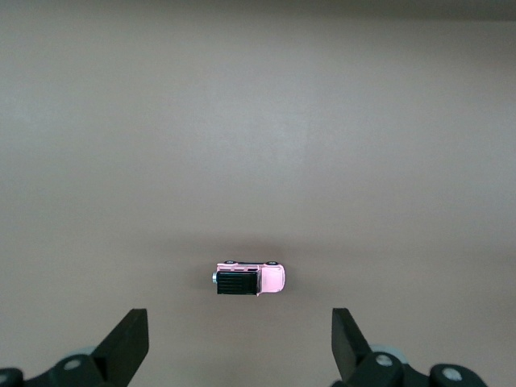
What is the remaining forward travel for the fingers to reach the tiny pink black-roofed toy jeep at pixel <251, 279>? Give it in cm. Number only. 37.5
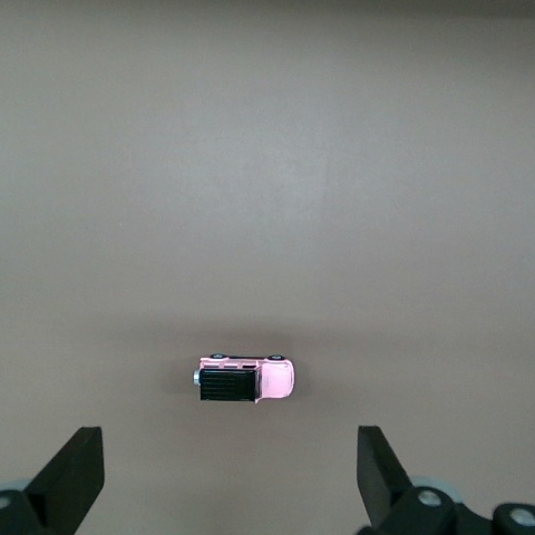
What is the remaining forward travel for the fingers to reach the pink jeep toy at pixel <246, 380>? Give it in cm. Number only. 37.5
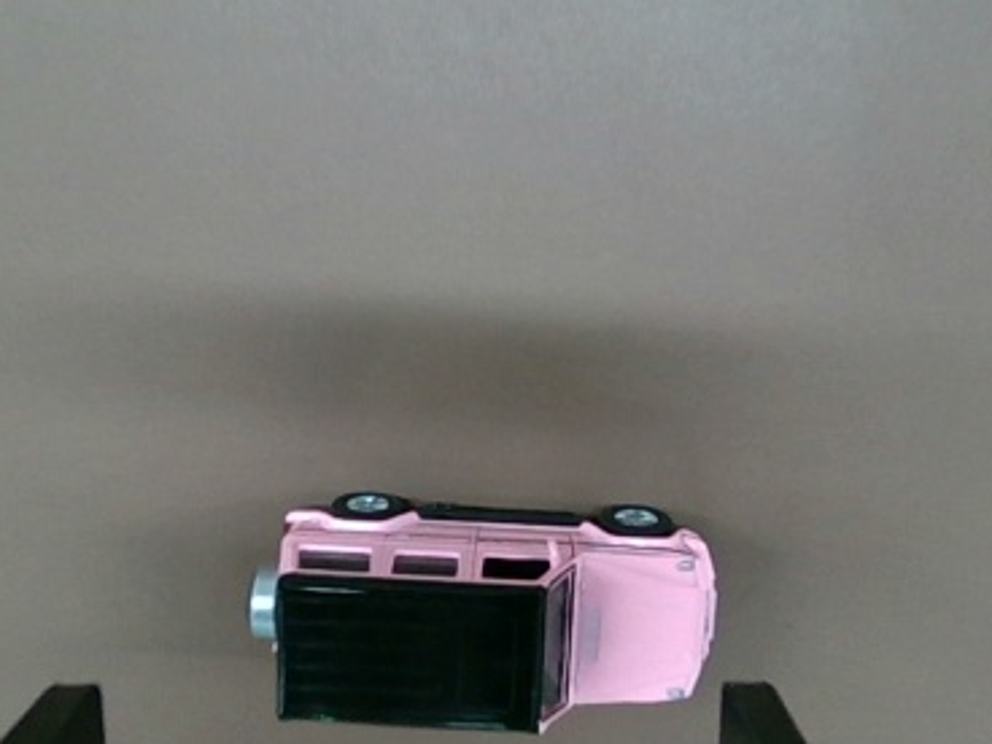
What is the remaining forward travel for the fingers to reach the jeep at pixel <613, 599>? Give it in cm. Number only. 12.4
